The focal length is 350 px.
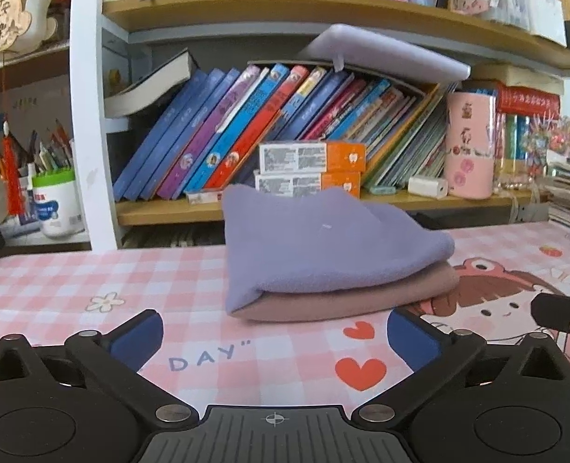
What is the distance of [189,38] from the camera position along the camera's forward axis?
47.6cm

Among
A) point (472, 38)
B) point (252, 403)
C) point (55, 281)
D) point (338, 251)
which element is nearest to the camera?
point (252, 403)

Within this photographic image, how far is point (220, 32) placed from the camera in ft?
1.53

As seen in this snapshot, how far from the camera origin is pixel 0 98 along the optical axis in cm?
55.8

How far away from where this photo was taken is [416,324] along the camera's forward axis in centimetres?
11.5

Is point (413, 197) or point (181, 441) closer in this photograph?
point (181, 441)

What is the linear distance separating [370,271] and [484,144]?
0.34 m

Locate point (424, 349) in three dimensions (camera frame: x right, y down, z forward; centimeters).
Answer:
(4.7, 3.9, 10.4)

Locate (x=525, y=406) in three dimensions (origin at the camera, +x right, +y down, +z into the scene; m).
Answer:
(0.049, 0.035, 0.051)

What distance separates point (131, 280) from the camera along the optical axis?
1.105 ft

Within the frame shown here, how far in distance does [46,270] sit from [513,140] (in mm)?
847

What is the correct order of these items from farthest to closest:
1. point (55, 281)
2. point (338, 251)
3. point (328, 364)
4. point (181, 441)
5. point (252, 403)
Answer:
point (55, 281) → point (338, 251) → point (328, 364) → point (252, 403) → point (181, 441)

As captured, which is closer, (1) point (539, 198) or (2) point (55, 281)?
(2) point (55, 281)

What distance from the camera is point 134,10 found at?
1.146 ft

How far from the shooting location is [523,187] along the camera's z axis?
521 mm

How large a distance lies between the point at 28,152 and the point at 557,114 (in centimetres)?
107.8

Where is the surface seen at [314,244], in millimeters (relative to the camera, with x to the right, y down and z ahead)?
(25, 11, 290)

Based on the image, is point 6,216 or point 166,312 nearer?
point 166,312

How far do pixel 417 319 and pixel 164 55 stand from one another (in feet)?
2.16

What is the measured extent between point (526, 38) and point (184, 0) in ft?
1.75

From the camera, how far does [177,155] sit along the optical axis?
47.5 centimetres

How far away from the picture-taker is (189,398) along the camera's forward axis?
0.19m

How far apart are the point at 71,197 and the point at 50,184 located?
40mm
